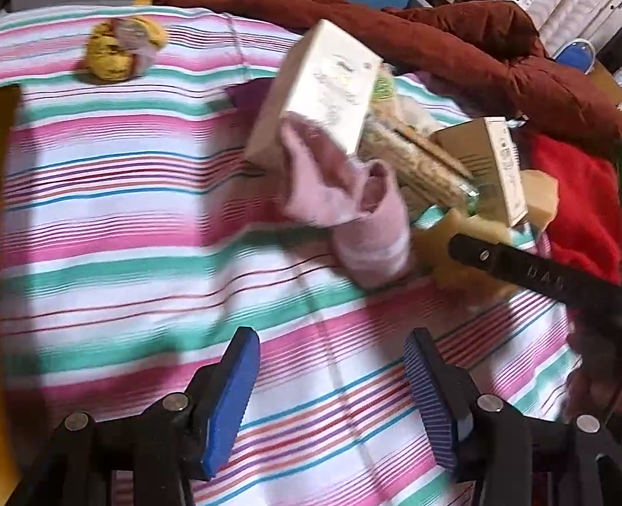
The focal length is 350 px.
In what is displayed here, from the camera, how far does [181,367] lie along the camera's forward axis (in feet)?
0.510

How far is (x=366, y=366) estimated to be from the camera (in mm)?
190

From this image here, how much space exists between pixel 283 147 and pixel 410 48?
294mm

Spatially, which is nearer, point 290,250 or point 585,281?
point 585,281

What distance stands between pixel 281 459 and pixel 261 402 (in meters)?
0.032

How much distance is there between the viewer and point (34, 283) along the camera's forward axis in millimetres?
144

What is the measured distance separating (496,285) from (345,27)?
324mm

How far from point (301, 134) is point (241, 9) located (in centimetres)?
29.8

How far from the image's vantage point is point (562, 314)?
28.2cm

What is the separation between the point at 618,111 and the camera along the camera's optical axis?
0.322m

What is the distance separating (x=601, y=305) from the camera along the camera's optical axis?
113mm

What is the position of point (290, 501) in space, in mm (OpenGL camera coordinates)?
(-12, -124, -143)

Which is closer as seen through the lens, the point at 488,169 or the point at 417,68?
the point at 488,169

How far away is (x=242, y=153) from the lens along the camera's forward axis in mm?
233

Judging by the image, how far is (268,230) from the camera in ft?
0.683

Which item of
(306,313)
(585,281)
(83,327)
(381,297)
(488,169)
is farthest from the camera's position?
(488,169)

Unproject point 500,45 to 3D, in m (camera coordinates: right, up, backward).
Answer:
(0.304, 0.337, -0.435)

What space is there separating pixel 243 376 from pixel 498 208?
246 millimetres

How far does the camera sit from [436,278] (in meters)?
0.241

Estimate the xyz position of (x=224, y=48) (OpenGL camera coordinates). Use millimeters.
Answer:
(-88, 199, -294)

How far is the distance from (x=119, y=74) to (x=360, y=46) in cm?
18.1

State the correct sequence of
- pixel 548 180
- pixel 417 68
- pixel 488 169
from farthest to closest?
pixel 417 68, pixel 548 180, pixel 488 169

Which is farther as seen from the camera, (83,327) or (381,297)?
(381,297)
